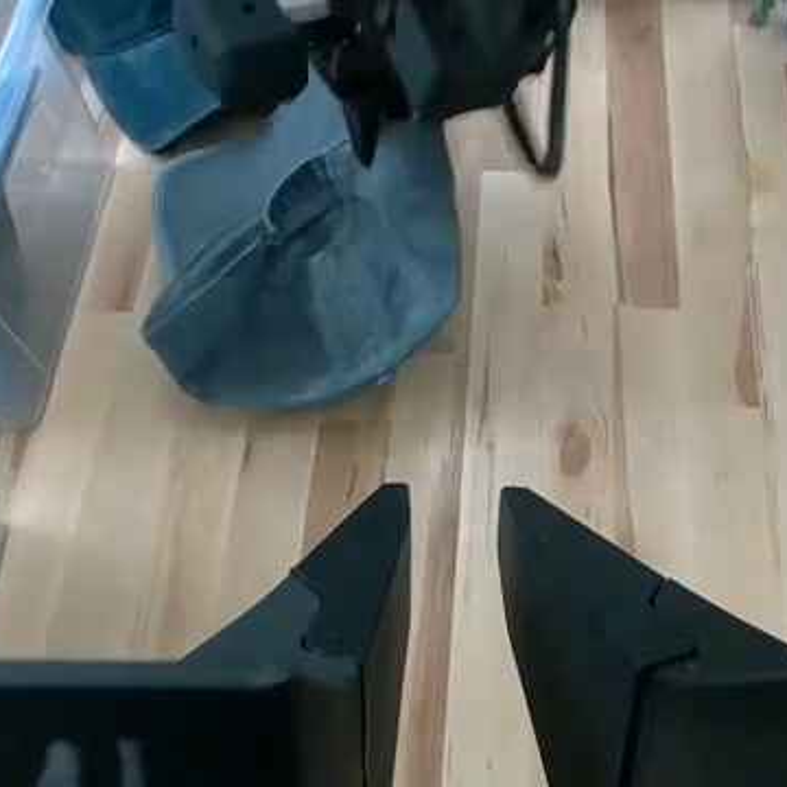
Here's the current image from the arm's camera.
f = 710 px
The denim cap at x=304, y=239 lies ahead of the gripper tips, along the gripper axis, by thirty-three centimetres.
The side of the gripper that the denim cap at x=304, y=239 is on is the left.
